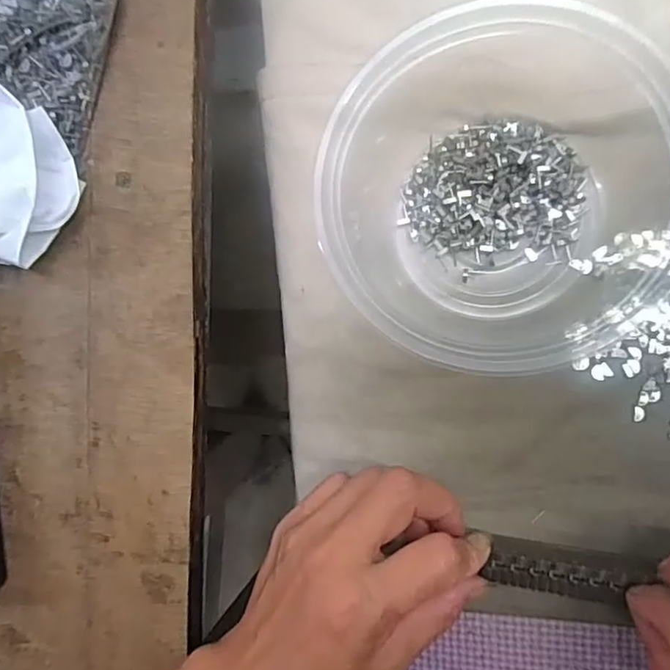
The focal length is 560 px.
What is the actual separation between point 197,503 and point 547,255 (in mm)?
198

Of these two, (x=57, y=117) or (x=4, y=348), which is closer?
(x=57, y=117)

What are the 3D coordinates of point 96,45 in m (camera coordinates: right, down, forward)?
(-0.106, -0.128, 0.247)

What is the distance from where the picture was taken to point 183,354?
0.844 feet

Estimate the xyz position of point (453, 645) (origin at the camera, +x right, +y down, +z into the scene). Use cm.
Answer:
(5.6, 14.6, 26.5)

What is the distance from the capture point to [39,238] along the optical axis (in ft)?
0.822

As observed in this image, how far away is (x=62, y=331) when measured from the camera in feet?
0.888

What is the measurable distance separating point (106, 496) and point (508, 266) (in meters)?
0.218

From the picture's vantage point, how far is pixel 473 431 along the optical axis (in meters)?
0.258

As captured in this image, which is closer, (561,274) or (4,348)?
(561,274)

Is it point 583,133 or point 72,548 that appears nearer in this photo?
point 583,133

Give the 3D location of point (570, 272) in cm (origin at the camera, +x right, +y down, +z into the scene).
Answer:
(10.4, -2.7, 24.7)

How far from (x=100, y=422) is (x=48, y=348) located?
0.045 m

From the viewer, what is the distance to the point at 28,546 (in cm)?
28.1

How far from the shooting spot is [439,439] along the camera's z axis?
0.261 metres

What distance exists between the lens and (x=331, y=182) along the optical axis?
0.711 feet

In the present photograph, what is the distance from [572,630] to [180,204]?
26.2 cm

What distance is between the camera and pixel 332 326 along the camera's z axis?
0.268 meters

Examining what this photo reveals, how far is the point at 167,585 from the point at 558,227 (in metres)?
0.244

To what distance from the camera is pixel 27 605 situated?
28.1cm

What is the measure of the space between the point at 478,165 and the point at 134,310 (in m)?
0.172
